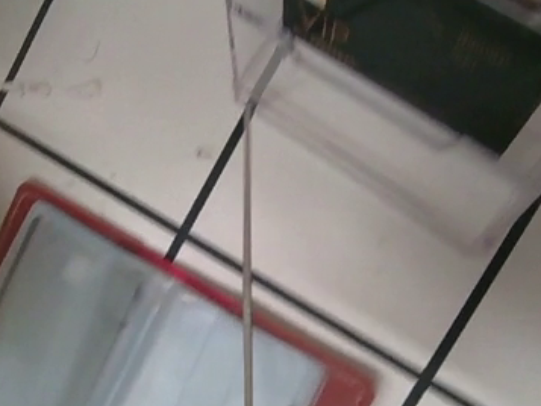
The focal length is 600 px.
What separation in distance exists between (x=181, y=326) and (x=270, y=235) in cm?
4.7

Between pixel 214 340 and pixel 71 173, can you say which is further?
pixel 71 173

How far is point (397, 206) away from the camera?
0.675 ft

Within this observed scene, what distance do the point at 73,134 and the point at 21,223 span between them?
4.2cm

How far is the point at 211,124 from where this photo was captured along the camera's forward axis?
0.738 ft

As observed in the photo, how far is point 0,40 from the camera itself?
251 millimetres

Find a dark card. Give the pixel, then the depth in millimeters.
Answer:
[431, 46], 176 millimeters

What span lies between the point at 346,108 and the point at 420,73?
0.105ft

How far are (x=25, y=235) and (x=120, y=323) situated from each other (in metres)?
0.06

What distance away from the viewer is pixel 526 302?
19.3 cm

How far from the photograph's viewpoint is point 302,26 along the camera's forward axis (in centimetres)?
20.8

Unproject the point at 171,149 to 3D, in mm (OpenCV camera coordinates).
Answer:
(-37, -20, 227)

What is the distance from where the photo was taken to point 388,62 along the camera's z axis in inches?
7.63

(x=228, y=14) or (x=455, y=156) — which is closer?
(x=455, y=156)

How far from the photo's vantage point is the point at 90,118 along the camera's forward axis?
0.24 metres

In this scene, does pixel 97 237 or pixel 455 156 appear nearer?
pixel 455 156

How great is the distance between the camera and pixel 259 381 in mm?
207

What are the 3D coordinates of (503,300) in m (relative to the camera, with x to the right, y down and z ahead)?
(0.075, 0.032, 0.195)
